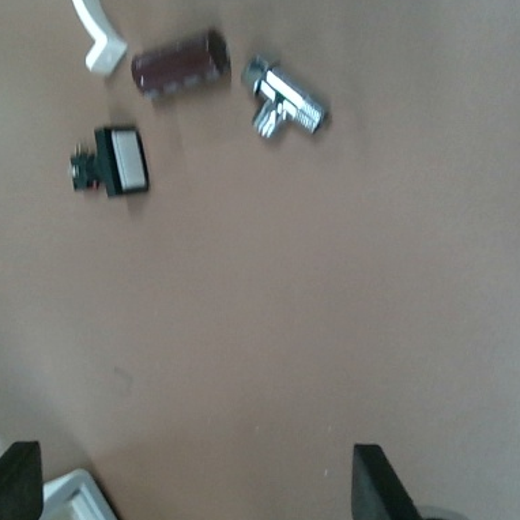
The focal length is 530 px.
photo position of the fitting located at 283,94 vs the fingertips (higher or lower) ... Higher
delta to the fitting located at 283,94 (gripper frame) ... Right by 2 in, up by 6 in, forward by 7 in
